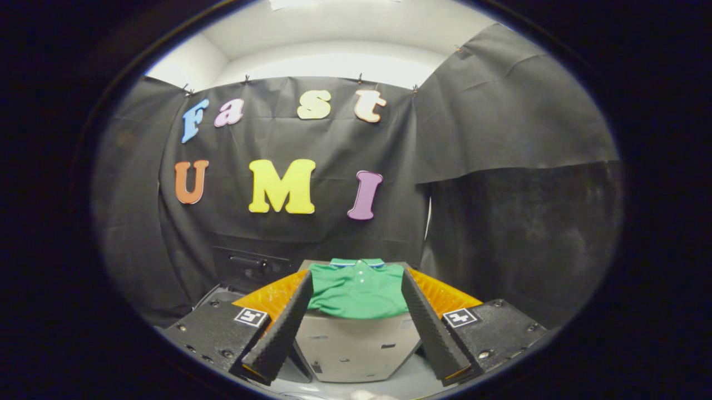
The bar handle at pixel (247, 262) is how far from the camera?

21.1 in

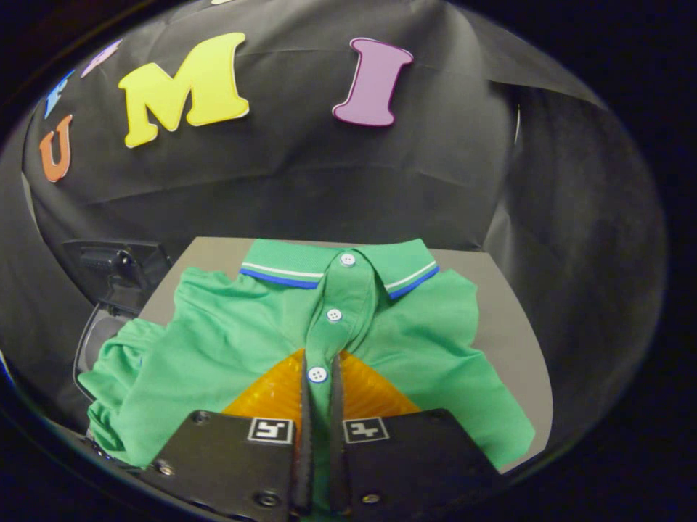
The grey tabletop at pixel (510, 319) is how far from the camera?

7.2 in

